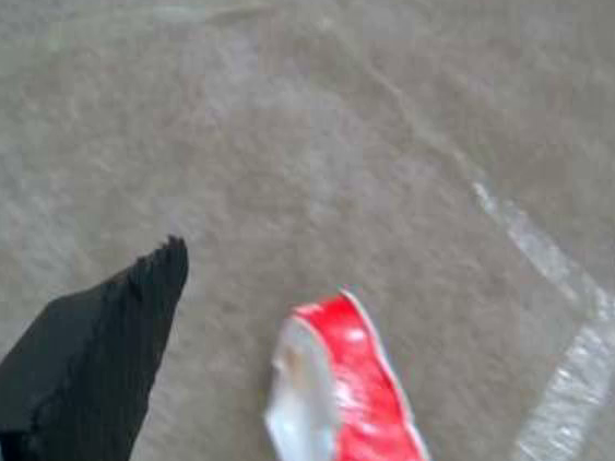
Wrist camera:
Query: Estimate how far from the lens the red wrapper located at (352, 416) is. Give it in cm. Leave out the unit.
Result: 35.2
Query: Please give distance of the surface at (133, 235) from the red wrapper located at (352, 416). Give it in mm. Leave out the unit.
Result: 247
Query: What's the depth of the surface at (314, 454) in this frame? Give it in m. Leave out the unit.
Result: 0.361
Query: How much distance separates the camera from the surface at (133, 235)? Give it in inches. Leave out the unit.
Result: 19.4
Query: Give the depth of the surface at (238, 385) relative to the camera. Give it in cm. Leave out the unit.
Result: 42.1
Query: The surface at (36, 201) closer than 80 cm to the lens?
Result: Yes
